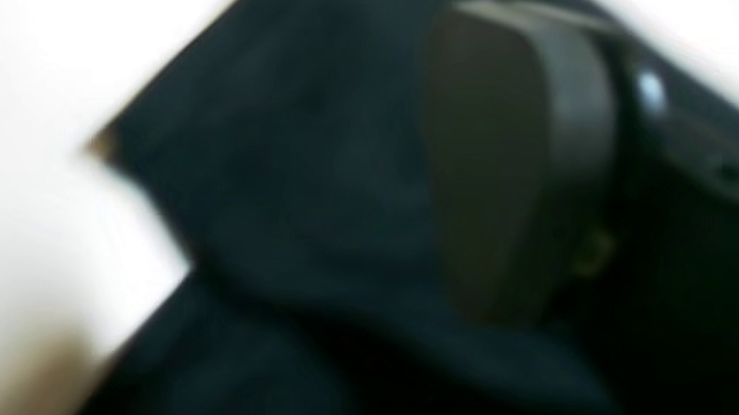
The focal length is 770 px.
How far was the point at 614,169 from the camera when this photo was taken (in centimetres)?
8.0

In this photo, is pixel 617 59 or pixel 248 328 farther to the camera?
pixel 248 328

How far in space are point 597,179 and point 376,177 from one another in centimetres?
14.0

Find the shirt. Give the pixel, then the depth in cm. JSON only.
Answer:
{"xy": [324, 148], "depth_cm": 21.6}

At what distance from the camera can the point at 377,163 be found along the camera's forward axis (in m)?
0.221

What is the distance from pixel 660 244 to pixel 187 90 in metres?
0.151

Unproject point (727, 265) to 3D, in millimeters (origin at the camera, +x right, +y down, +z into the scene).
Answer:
(29, 4, 74)

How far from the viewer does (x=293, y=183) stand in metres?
0.208

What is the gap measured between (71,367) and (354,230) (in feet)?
0.265

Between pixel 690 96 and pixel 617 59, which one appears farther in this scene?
pixel 690 96

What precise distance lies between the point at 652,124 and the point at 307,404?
0.421 ft

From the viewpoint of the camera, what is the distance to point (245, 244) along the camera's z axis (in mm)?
196

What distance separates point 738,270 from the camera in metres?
0.073

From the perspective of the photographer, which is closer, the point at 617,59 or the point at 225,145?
the point at 617,59

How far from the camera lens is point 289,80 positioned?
0.219 metres

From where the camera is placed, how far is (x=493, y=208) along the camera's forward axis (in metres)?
0.088

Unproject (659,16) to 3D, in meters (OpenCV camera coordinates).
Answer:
(0.103, -0.071, 0.301)

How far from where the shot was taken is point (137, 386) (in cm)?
17.3
